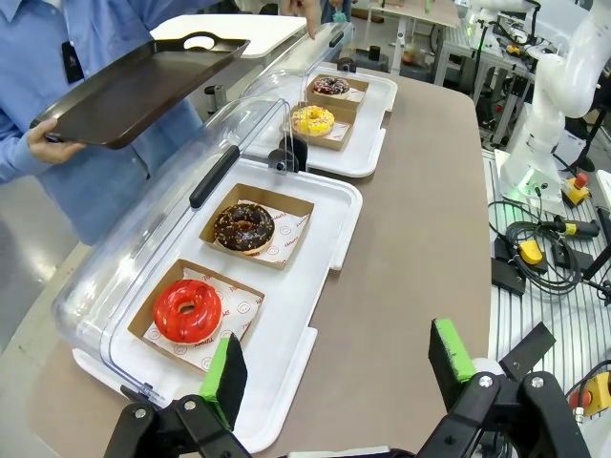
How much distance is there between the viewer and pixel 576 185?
2.693 ft

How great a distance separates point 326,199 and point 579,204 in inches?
33.64

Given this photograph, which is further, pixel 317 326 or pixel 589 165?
pixel 589 165

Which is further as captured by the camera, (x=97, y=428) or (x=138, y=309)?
(x=138, y=309)

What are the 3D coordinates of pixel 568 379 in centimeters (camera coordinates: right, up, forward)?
(55.1, -30.4, 52.4)

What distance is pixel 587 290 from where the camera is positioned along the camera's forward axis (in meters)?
0.66

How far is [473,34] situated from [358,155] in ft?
6.70

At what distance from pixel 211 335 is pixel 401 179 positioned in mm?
453

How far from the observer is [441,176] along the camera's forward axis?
0.67 metres

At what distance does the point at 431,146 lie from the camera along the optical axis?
73.5 centimetres

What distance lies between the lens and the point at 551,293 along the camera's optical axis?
2.066 ft

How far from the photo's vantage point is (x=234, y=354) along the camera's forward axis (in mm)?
127

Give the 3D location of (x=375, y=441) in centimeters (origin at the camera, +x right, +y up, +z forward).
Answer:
(8.5, -24.8, 35.5)

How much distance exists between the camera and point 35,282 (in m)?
1.32

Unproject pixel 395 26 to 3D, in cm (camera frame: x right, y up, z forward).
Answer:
(117.6, 267.8, 380.7)

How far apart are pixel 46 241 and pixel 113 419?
161.9cm

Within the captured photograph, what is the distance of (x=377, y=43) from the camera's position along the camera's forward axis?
3.26 metres

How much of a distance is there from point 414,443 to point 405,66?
244.2 cm

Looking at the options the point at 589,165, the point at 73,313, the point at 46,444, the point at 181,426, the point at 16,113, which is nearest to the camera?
the point at 181,426

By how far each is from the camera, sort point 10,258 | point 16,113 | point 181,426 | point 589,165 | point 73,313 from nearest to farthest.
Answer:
point 181,426 → point 73,313 → point 16,113 → point 10,258 → point 589,165

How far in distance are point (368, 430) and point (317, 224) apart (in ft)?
1.07

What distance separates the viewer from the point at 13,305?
1.21 metres

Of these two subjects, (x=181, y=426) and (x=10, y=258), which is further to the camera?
(x=10, y=258)
